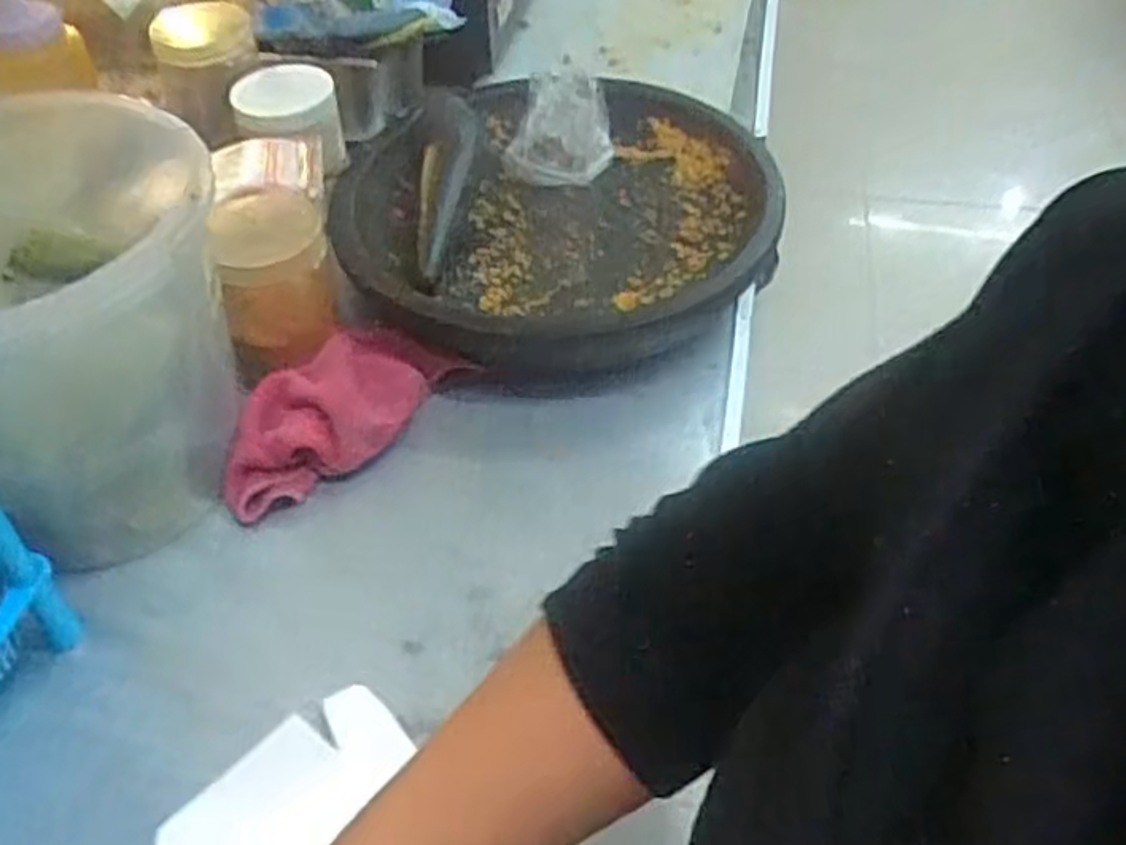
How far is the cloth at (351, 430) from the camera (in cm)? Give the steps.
Endpoints: (229, 511), (466, 363)
Real span: about 20.6 cm
Span in the image = sqrt((466 - 229)^2 + (511 - 363)^2) = 279 px
Focal length: about 1010 px
Depth = focal length * real span / span in the image = 1010 * 20.6 / 279 = 74.6 cm
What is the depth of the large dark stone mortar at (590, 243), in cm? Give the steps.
Endpoints: (326, 229), (783, 229)
Real span: about 40.5 cm
Span in the image = 783 - 326 = 457 px
Depth = focal length * real span / span in the image = 1010 * 40.5 / 457 = 89.5 cm
